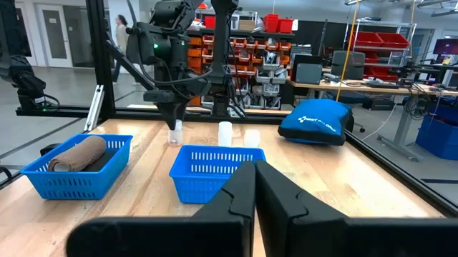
In camera coordinates, the cloth located at x=313, y=125 has a depth of 0.579 m.
The breadth of the cloth located at x=313, y=125 is about 0.166 m.
The maximum extent of the brown woven roll located at x=72, y=160 is roughly 0.100 m.
